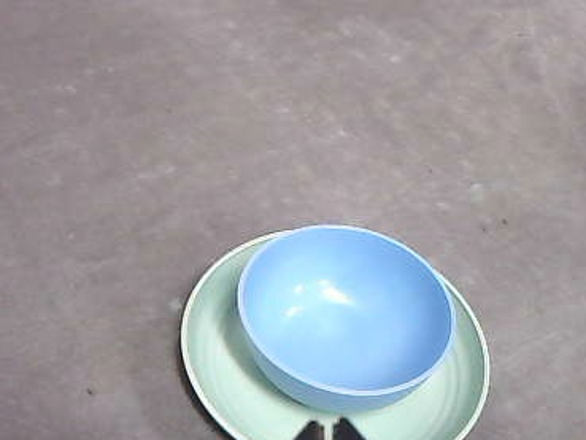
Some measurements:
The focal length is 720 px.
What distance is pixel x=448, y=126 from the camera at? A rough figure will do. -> 27 inches
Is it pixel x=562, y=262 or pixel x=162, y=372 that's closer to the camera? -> pixel x=162, y=372
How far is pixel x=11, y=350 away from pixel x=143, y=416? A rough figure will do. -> 4 inches
